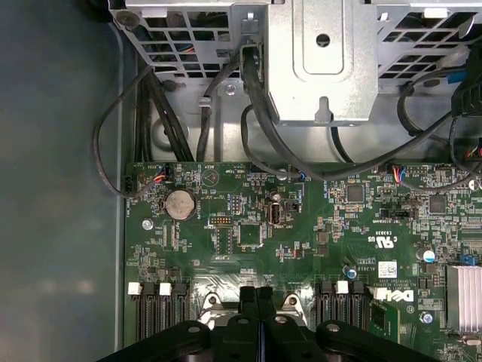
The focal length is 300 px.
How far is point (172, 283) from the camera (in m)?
0.20
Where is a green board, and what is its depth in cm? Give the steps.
Location: (360, 222)
Endpoints: (126, 221), (444, 268)
Apparent size = √((444 − 126)² + (268 − 221)²) = 321 px
Actual size ≈ 22.6 cm
Distance from the camera = focal length × actual size ÷ apparent size = 300 × 22.6 ÷ 321 = 21.1 cm
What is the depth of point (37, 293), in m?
0.12
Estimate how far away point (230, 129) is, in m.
0.23
